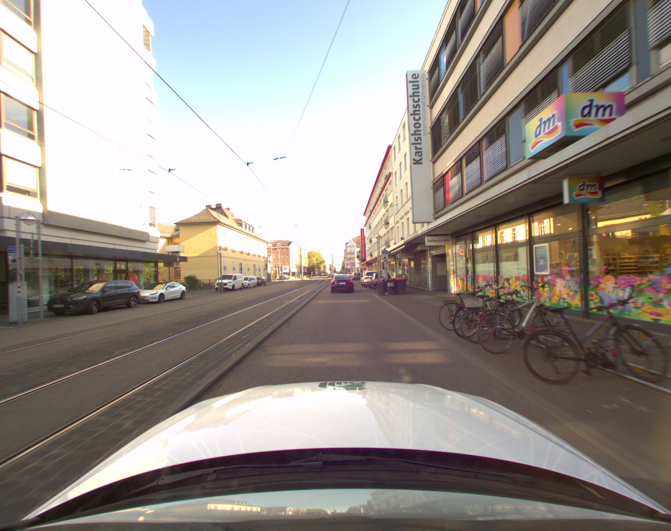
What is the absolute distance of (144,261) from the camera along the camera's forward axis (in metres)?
25.3

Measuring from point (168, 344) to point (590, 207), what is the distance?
11383 millimetres

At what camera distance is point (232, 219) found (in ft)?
174

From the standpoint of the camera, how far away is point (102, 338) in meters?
7.34

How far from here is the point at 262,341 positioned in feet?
21.4

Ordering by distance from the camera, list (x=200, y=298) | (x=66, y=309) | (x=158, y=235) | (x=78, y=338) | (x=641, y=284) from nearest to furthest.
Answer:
(x=641, y=284) < (x=78, y=338) < (x=66, y=309) < (x=200, y=298) < (x=158, y=235)

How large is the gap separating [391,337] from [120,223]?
23.9 meters

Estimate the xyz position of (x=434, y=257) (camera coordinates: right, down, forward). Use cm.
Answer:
(689, -51, 2009)

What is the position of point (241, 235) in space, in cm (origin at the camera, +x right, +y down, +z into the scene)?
(-1583, -499, 4897)

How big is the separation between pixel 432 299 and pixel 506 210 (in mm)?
5530

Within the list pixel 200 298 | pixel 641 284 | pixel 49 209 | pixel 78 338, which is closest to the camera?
pixel 641 284

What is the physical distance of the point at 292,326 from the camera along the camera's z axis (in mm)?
8448

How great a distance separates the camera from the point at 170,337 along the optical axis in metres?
7.15

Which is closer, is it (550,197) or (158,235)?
(550,197)

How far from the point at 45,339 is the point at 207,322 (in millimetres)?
3849

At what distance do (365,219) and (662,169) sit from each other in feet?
224

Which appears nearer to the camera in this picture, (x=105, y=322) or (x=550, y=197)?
(x=550, y=197)

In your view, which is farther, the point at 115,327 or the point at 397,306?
the point at 397,306

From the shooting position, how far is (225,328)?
8.05m

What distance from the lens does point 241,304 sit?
15004 millimetres

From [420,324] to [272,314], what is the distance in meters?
5.18

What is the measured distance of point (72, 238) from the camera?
18.5m

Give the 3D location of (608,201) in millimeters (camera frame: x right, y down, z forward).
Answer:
(6454, -1490, 6812)
